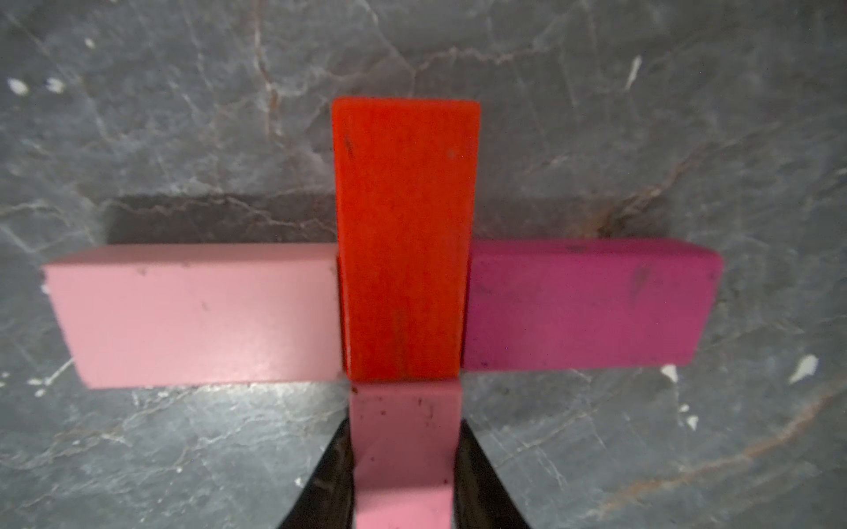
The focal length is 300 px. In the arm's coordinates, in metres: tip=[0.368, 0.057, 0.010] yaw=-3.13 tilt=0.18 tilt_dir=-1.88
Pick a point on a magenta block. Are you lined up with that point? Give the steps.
Magenta block: at (586, 303)
Spot straight below the gripper: (409, 434)
Error right in the picture: about 0.041 m
Error up in the picture: about 0.048 m
Picture right, in the arm's axes = (cos(yaw), sin(yaw)) = (cos(-3.13), sin(-3.13)) = (-1.000, -0.012)
Picture up, in the arm's axes = (-sin(yaw), cos(yaw)) = (0.012, -1.000)
Move = error right * picture right + error up * picture up = 0.041 * (-1.000, -0.012) + 0.048 * (0.012, -1.000) = (-0.040, -0.048) m
Goal = tip + move = (0.368, 0.057) + (-0.040, -0.048) = (0.328, 0.009) m
Distance to move = sqrt((-0.040)^2 + (-0.048)^2) = 0.062 m
Lined up (within 0.02 m)? 0.062 >= 0.02, so no
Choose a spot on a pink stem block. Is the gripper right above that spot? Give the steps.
Pink stem block: at (406, 458)
Spot straight below the gripper: (409, 434)
Error right in the picture: about -0.002 m
Error up in the picture: about 0.008 m, after correcting for the viewing angle (in raw pixels, the point is below the landing spot)
Picture right, in the arm's axes = (cos(yaw), sin(yaw)) = (cos(-3.13), sin(-3.13)) = (-1.000, -0.012)
Picture up, in the arm's axes = (-sin(yaw), cos(yaw)) = (0.012, -1.000)
Move = error right * picture right + error up * picture up = -0.002 * (-1.000, -0.012) + 0.008 * (0.012, -1.000) = (0.002, -0.008) m
Goal = tip + move = (0.368, 0.057) + (0.002, -0.008) = (0.370, 0.049) m
Distance to move = sqrt(0.002^2 + (-0.008)^2) = 0.008 m
Lined up (within 0.02 m)? 0.008 < 0.02, so yes
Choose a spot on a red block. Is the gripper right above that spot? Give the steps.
Red block: at (406, 239)
Spot straight below the gripper: (409, 434)
Error right in the picture: about -0.002 m
Error up in the picture: about 0.063 m
Picture right, in the arm's axes = (cos(yaw), sin(yaw)) = (cos(-3.13), sin(-3.13)) = (-1.000, -0.012)
Picture up, in the arm's axes = (-sin(yaw), cos(yaw)) = (0.012, -1.000)
Move = error right * picture right + error up * picture up = -0.002 * (-1.000, -0.012) + 0.063 * (0.012, -1.000) = (0.003, -0.063) m
Goal = tip + move = (0.368, 0.057) + (0.003, -0.063) = (0.371, -0.006) m
Distance to move = sqrt(0.003^2 + (-0.063)^2) = 0.063 m
Lined up (within 0.02 m)? 0.063 >= 0.02, so no
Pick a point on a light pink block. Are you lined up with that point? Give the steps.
Light pink block: at (198, 316)
Spot straight below the gripper: (409, 434)
Error right in the picture: about -0.047 m
Error up in the picture: about 0.047 m
Picture right, in the arm's axes = (cos(yaw), sin(yaw)) = (cos(-3.13), sin(-3.13)) = (-1.000, -0.012)
Picture up, in the arm's axes = (-sin(yaw), cos(yaw)) = (0.012, -1.000)
Move = error right * picture right + error up * picture up = -0.047 * (-1.000, -0.012) + 0.047 * (0.012, -1.000) = (0.048, -0.046) m
Goal = tip + move = (0.368, 0.057) + (0.048, -0.046) = (0.416, 0.011) m
Distance to move = sqrt(0.048^2 + (-0.046)^2) = 0.066 m
Lined up (within 0.02 m)? 0.066 >= 0.02, so no
